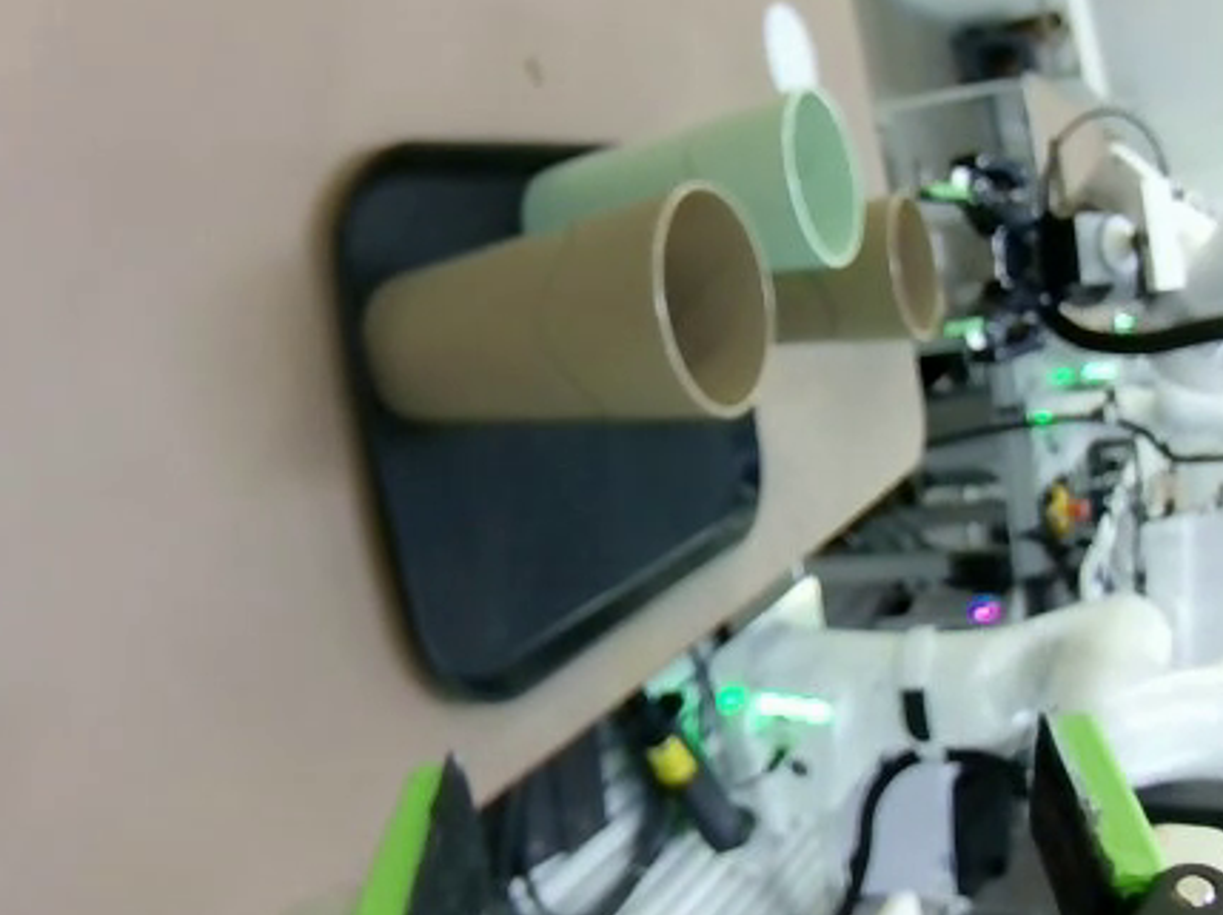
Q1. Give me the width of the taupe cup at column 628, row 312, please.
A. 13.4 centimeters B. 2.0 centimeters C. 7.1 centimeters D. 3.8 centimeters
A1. C.

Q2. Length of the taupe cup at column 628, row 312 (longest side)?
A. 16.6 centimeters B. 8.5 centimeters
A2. A.

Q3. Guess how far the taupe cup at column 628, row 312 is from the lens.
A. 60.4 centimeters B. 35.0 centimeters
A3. B.

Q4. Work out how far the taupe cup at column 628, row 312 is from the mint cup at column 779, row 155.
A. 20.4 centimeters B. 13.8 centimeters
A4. B.

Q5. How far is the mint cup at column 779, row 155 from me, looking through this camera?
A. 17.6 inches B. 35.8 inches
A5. A.

